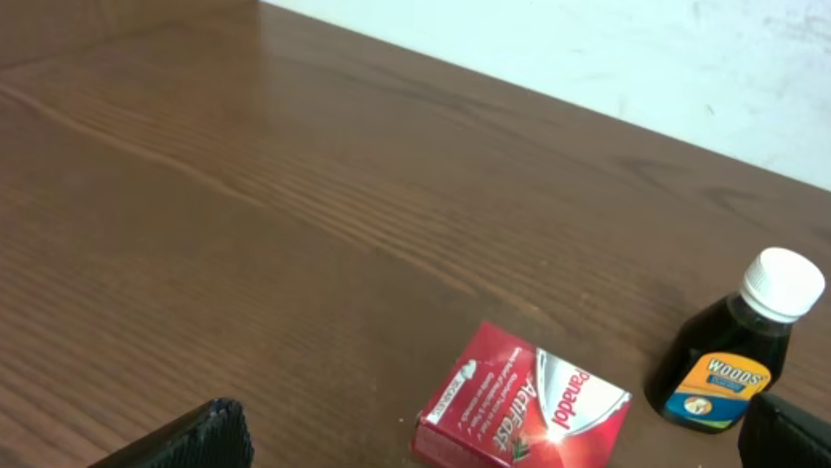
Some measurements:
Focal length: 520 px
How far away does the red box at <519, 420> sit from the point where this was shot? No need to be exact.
About 24 cm

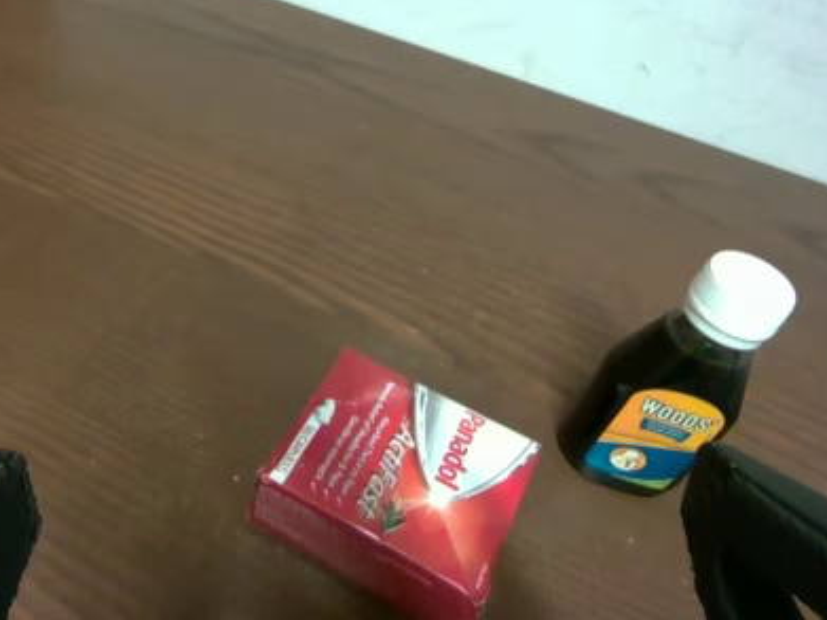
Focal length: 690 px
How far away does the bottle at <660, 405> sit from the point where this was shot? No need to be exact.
About 26 cm

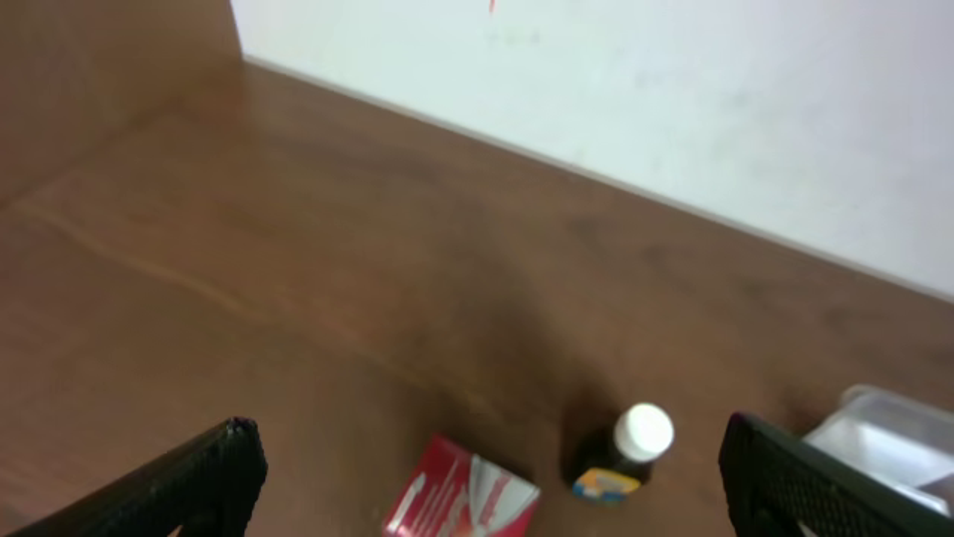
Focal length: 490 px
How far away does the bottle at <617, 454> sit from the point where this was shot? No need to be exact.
About 30 cm

